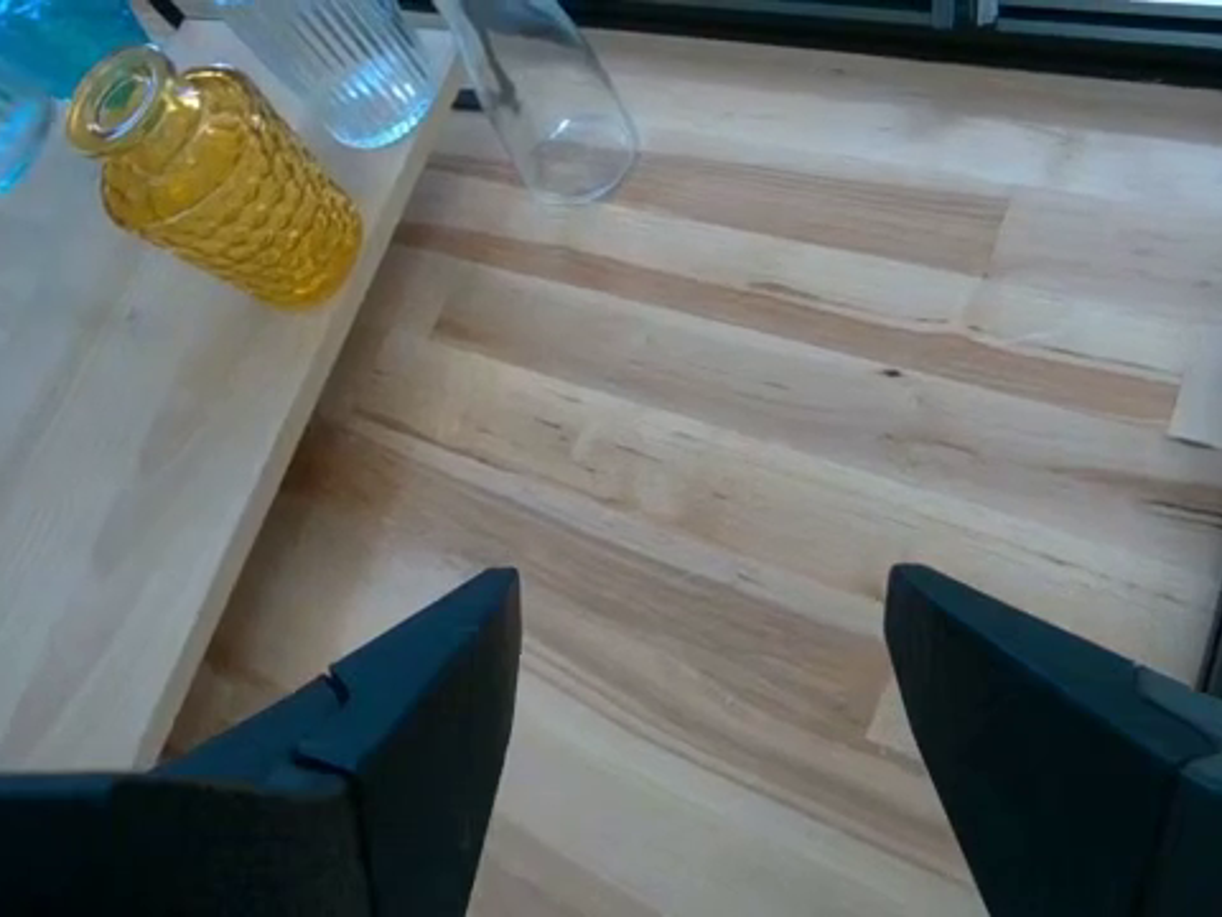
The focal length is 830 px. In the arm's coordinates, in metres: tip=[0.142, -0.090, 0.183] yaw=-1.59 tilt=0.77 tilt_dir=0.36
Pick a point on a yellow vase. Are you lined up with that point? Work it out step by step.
Yellow vase: at (222, 192)
Where the gripper would land if it went straight down: (859, 696)
Offset right in the picture ≈ -0.197 m
Offset up in the picture ≈ 0.170 m
Picture right, in the arm's axes = (cos(yaw), sin(yaw)) = (cos(-1.59), sin(-1.59)) = (-0.019, -1.000)
Picture up, in the arm's axes = (-sin(yaw), cos(yaw)) = (1.000, -0.019)
Move = offset right × picture right + offset up × picture up = -0.197 × (-0.019, -1.000) + 0.170 × (1.000, -0.019) = (0.174, 0.194) m
Target = tip + move = (0.142, -0.090) + (0.174, 0.194) = (0.316, 0.104) m
Distance to move = √(0.174² + 0.194²) = 0.261 m
Lined up (within 0.02 m)? 0.261 ≥ 0.02, so no
